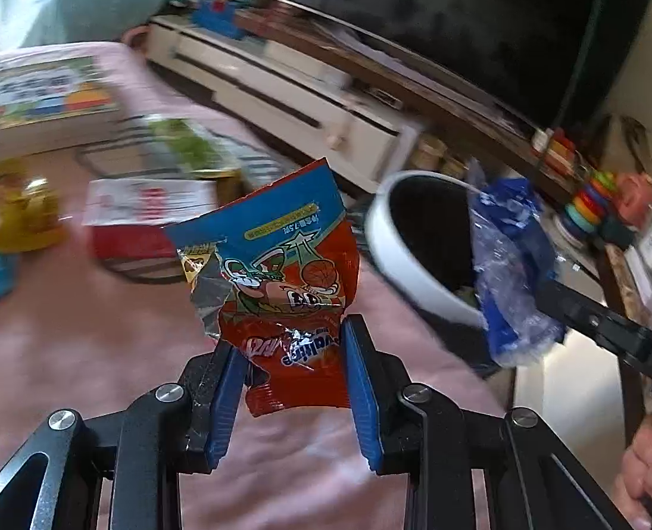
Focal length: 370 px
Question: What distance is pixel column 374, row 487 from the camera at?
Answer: It's roughly 17.3 centimeters from the lens.

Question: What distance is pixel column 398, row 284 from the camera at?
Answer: It's roughly 28.5 centimeters from the lens.

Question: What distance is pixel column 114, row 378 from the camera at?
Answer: It's roughly 16.3 centimeters from the lens.

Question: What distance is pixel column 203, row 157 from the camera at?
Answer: It's roughly 27.4 centimeters from the lens.

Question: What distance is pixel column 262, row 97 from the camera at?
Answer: It's roughly 117.0 centimeters from the lens.

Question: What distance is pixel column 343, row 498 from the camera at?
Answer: It's roughly 16.4 centimeters from the lens.

